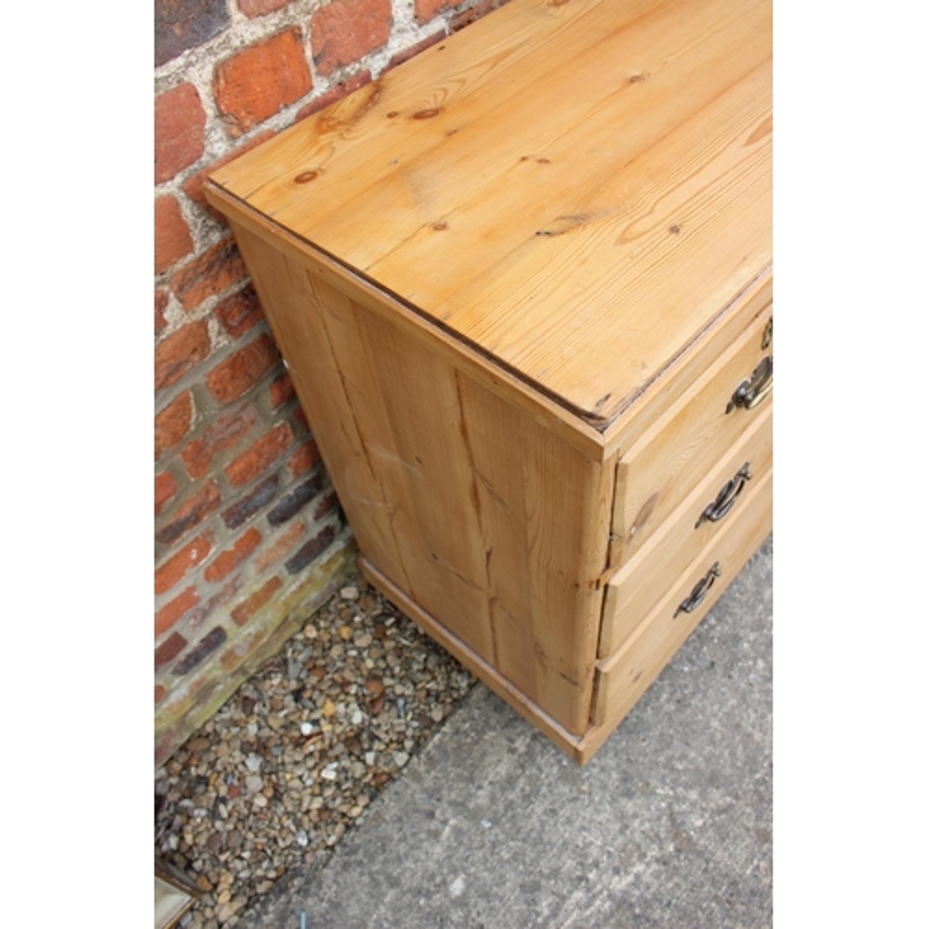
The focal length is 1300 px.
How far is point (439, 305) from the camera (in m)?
1.32
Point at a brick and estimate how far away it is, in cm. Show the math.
Position in the image: (261, 80)
Edge pixels: (222, 117), (301, 45)
Apparent size = sqrt((301 - 222)^2 + (117 - 45)^2) = 107 px
Physical size: about 12.2 cm
Depth = focal length * physical size / apparent size = 1300 * 12.2 / 107 = 148.2 cm
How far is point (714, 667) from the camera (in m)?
2.05
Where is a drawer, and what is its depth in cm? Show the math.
Position in the image: (673, 612)
Edge pixels: (593, 723), (771, 478)
Apparent size = sqrt((771 - 593)^2 + (723 - 478)^2) = 303 px
Physical size: about 42.8 cm
Depth = focal length * physical size / apparent size = 1300 * 42.8 / 303 = 183.6 cm
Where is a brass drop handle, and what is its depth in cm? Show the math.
Position in the image: (725, 497)
Edge pixels: (697, 528), (749, 471)
Apparent size = sqrt((749 - 697)^2 + (528 - 471)^2) = 77 px
Physical size: about 10.0 cm
Depth = focal length * physical size / apparent size = 1300 * 10.0 / 77 = 168.8 cm
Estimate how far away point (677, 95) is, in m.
1.48
